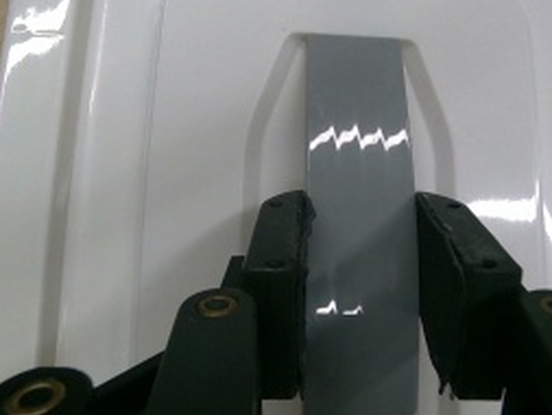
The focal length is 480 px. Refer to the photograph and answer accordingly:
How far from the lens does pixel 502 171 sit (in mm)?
113

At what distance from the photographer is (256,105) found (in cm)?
11.7

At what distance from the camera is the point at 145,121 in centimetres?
11.5

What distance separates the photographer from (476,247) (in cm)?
7.7

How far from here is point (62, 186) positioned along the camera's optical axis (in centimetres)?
10.7

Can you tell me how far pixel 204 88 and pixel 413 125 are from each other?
0.170 ft

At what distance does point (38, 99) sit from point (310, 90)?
60mm

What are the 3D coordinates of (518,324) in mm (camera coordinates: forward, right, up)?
(64, 35, -17)

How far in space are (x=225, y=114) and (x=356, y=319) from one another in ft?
0.19

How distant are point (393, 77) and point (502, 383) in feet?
0.23

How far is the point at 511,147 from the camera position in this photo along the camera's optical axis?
114 millimetres

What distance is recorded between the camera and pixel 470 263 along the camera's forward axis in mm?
72

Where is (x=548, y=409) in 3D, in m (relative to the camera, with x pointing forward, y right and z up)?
(0.054, 0.033, -0.025)

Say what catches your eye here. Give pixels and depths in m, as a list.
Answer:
- lid [129,112]: 0.115 m
- handle [361,132]: 0.103 m

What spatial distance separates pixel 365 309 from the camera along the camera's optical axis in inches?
3.73

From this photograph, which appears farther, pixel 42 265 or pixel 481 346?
pixel 42 265

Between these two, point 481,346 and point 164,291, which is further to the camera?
point 164,291

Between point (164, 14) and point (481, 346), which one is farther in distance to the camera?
point (164, 14)
